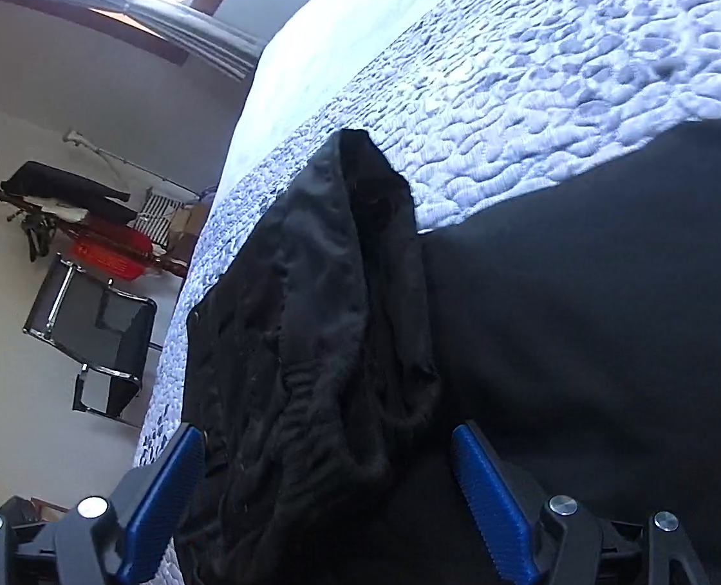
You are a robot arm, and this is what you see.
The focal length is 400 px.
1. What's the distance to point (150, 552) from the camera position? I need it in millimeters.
roughly 63 mm
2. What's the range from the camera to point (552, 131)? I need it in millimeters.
roughly 199 mm
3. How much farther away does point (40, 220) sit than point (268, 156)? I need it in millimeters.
roughly 856 mm
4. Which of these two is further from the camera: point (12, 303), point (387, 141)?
point (12, 303)
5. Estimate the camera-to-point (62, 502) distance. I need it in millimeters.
roughly 1460 mm
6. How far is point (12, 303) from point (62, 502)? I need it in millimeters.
roughly 1155 mm
